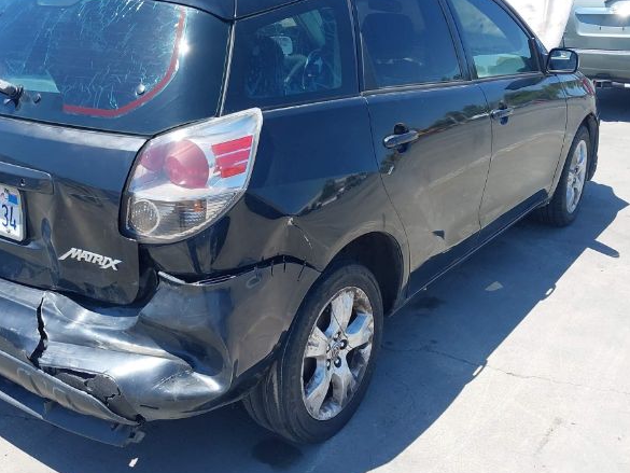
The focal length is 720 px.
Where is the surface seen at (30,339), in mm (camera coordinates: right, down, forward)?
(-928, 338, 2316)

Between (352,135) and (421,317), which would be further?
(421,317)

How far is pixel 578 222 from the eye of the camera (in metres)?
5.60

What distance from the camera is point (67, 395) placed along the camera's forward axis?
225 centimetres

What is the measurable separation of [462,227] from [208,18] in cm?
186

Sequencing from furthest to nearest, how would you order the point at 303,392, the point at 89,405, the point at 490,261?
the point at 490,261
the point at 303,392
the point at 89,405

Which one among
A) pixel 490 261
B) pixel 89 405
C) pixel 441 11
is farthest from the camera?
pixel 490 261

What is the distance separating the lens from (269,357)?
2456 millimetres

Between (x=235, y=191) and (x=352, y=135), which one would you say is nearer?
(x=235, y=191)

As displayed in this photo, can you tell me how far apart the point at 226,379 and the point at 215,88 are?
0.93 m

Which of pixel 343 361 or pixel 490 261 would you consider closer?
pixel 343 361

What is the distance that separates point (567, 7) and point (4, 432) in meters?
6.79

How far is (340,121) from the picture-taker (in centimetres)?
269

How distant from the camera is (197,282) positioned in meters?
2.21

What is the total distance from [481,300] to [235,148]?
243 centimetres

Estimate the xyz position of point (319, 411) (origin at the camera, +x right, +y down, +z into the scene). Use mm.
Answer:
(14, 680, 2861)

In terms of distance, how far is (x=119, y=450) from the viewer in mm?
2866

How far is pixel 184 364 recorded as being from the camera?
224 cm

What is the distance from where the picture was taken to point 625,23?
8.36 m

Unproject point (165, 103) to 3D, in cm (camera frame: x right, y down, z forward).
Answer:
(-48, -42, 227)

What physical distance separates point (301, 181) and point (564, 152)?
300cm

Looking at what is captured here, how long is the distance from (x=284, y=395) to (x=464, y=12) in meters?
2.27

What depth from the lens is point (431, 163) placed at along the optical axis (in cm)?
322
